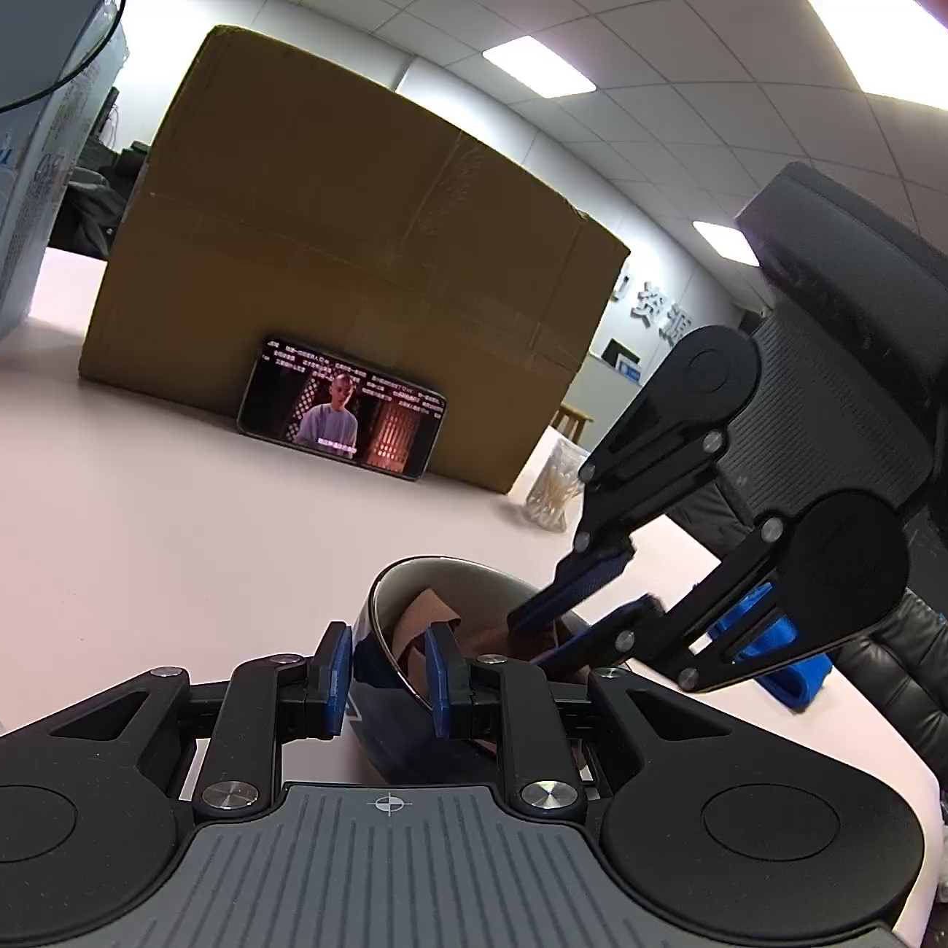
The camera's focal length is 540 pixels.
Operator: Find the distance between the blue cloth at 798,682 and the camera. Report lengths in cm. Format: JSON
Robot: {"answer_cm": 41.3}
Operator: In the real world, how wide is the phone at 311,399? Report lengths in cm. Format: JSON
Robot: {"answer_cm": 8.3}
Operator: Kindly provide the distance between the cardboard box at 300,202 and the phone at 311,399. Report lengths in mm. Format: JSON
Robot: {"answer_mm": 164}
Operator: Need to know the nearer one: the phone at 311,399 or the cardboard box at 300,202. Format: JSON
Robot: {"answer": "cardboard box"}
